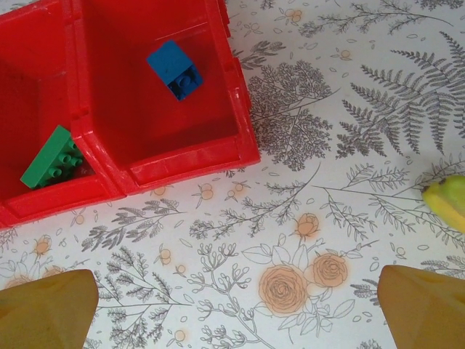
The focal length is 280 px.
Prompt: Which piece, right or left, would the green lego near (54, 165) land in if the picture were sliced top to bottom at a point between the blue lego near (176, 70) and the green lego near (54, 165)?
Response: left

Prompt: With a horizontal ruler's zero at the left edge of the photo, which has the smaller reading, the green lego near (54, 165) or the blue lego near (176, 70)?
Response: the green lego

